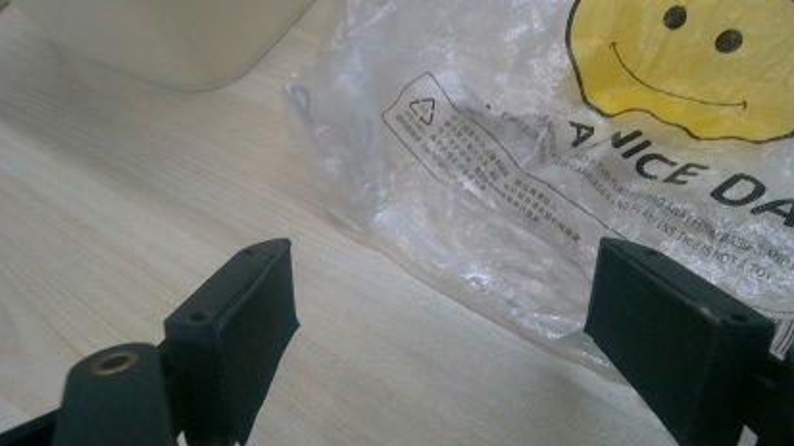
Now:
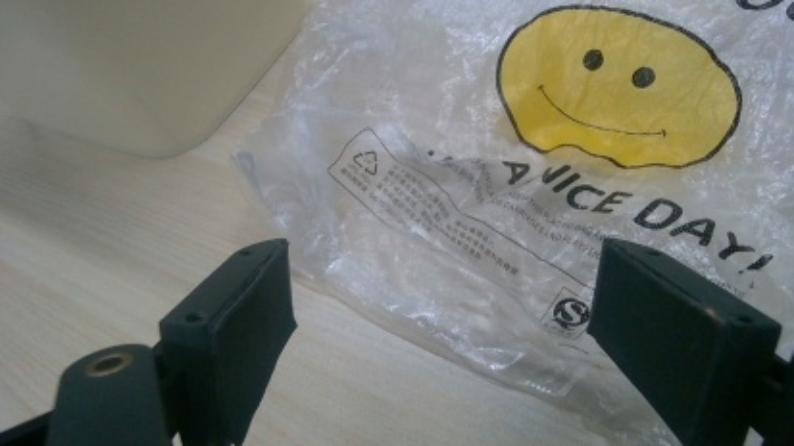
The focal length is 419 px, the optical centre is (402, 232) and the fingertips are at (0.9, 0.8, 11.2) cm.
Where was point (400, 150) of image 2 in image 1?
[462, 100]
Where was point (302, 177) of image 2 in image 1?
[354, 121]
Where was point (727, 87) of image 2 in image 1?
out of view
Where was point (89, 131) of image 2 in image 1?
[121, 58]
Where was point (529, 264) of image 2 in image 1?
[592, 232]
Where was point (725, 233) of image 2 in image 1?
out of view
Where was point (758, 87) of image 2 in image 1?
out of view
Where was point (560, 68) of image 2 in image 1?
[636, 24]
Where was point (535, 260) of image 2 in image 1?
[600, 228]
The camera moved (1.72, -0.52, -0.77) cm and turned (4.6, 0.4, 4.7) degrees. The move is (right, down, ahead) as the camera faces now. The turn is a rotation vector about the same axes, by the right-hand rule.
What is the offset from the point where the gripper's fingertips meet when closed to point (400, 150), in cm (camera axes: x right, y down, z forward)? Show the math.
In image 1: (462, 100)
Lens distortion: small
With the camera's turn undone = (462, 100) rotated by (-4.6, -0.4, -4.7) degrees = (448, 132)
Shift in x = 448 - 400 = 48 px
Pixels from centre = 448 - 402 = 46 px
Depth = (focal length × move right - pixels from centre × move ahead) / shift = (419 × 1.72 - 46 × (-0.77)) / 48 = (720.68 - (-35.42)) / 48 = 756.1 / 48 = 15.8 cm
Right of the camera = (x - centre x) × depth / focal length = (400 - 402) × 15.8 / 419 = -0.1 cm
Down from the camera = (y - centre y) × depth / focal length = (150 - 232) × 15.8 / 419 = -3.1 cm
Offset = (right, down, depth) - fingertips = (-0.1, -3.1, 15.8) - (0.9, 0.8, 11.2) = (-1.0, -3.9, 4.6) cm
Between the fingers? no
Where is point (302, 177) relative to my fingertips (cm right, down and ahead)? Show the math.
In image 1: (354, 121)
Lens distortion: small
With the camera's turn undone = (354, 121) rotated by (-4.6, -0.4, -4.7) degrees = (344, 161)
Shift in x = 344 - 302 = 42 px
Pixels from centre = 344 - 402 = -58 px
Depth = (focal length × move right - pixels from centre × move ahead) / shift = (419 × 1.72 - (-58) × (-0.77)) / 42 = (720.68 - 44.66) / 42 = 676.02 / 42 = 16.1 cm
Right of the camera = (x - centre x) × depth / focal length = (302 - 402) × 16.1 / 419 = -3.8 cm
Down from the camera = (y - centre y) × depth / focal length = (177 - 232) × 16.1 / 419 = -2.1 cm
Offset = (right, down, depth) - fingertips = (-3.8, -2.1, 16.1) - (0.9, 0.8, 11.2) = (-4.7, -2.9, 4.9) cm
Between the fingers? no
